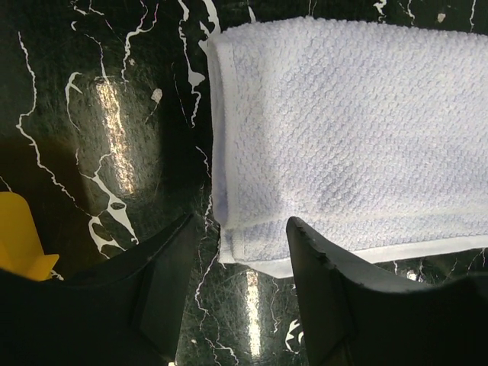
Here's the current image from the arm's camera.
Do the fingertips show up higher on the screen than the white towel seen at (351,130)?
No.
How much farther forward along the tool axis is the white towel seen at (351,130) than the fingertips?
Still 1.5in.
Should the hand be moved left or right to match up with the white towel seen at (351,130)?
Pretty sure it's right.
